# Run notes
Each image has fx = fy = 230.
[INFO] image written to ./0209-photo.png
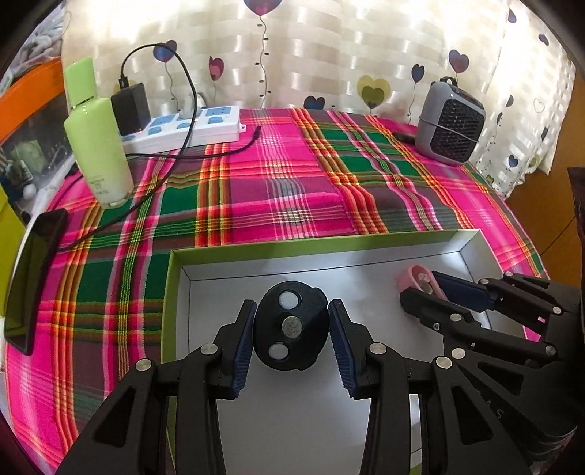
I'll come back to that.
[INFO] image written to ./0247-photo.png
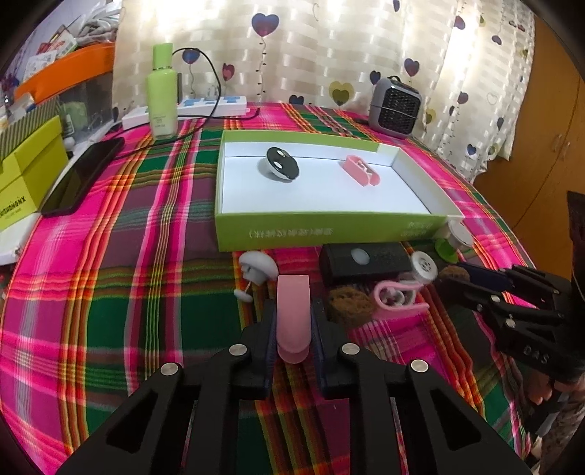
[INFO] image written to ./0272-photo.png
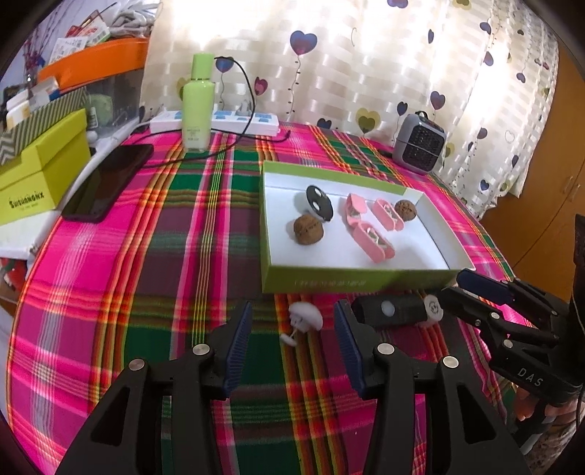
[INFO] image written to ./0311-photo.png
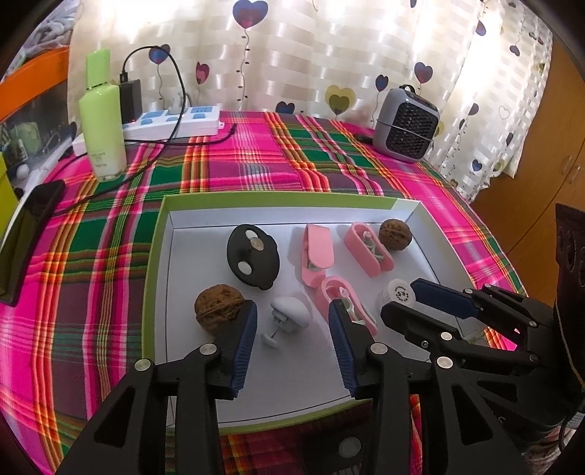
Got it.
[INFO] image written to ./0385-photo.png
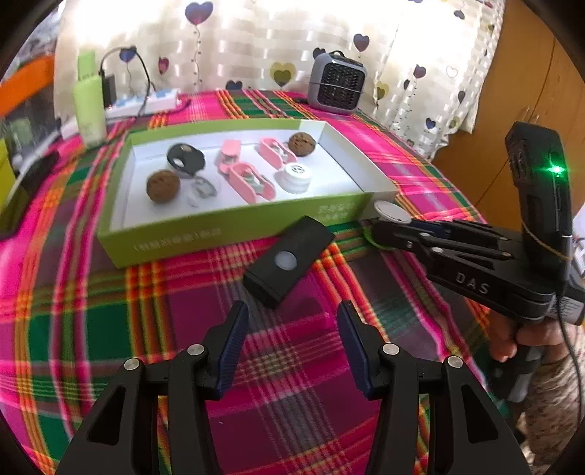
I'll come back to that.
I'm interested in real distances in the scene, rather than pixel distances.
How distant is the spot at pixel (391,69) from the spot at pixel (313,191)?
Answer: 65.6 centimeters
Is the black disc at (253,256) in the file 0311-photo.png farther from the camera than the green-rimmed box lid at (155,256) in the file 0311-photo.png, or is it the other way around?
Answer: the black disc
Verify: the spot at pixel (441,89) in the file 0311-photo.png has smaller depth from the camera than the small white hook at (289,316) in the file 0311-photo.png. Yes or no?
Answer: no
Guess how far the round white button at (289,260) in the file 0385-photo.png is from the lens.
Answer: 13.5 centimeters
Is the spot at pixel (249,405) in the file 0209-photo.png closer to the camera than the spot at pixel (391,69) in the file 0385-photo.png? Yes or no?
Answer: yes
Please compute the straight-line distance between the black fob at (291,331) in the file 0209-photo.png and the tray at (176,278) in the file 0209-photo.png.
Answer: 6.9 centimeters
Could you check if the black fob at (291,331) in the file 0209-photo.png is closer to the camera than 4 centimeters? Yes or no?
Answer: no
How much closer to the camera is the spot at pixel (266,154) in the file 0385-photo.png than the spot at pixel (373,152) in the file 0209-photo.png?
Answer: 4.4 centimeters
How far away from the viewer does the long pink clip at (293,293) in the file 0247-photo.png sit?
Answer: 11.8 centimeters
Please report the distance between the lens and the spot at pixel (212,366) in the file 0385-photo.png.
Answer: 6.9 centimeters
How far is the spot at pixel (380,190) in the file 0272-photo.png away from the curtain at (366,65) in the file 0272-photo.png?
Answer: 42.2 centimeters
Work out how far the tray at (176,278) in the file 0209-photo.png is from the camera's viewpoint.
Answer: 11.3 centimeters
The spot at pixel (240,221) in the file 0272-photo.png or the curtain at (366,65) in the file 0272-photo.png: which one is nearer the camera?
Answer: the spot at pixel (240,221) in the file 0272-photo.png
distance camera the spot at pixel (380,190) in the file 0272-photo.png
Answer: 28.3 centimeters
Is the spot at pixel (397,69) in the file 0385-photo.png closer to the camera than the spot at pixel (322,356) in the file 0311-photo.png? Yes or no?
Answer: no
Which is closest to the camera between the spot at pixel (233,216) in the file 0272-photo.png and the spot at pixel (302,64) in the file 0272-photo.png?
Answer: the spot at pixel (233,216) in the file 0272-photo.png
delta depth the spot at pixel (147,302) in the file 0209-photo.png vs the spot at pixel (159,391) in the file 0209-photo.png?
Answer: 6.8 centimeters
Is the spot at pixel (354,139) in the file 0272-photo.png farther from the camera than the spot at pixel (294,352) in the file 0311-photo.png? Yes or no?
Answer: yes
